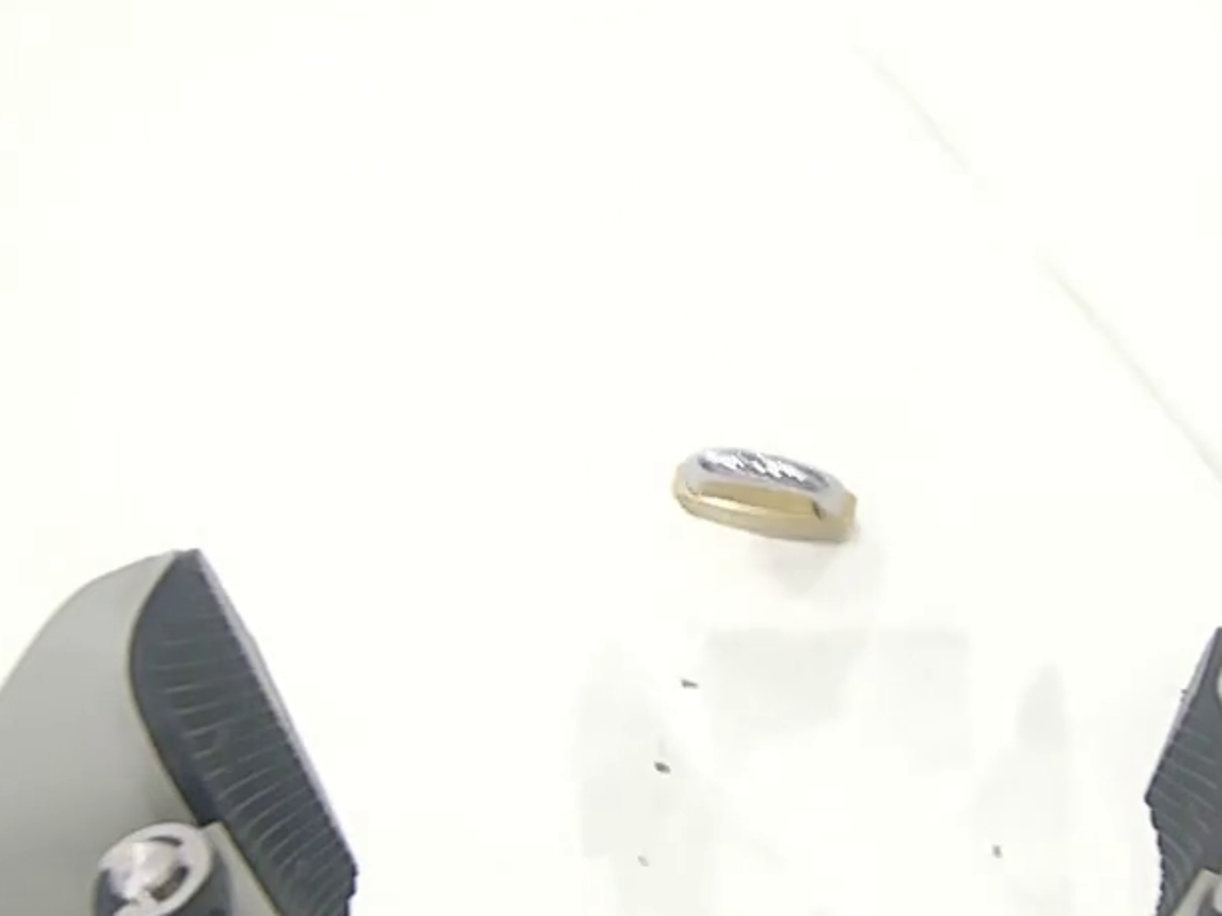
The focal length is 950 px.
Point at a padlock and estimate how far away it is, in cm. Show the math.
Pixel: (763, 495)
Endpoints: (673, 476), (854, 512)
Apparent span = sqrt((854 - 673)^2 + (512 - 476)^2) = 185 px
Physical span ≈ 4.5 cm
Depth = focal length * physical span / apparent span = 950 * 4.5 / 185 = 23.1 cm
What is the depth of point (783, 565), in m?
0.260
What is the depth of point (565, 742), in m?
0.260
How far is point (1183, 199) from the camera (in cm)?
26.0
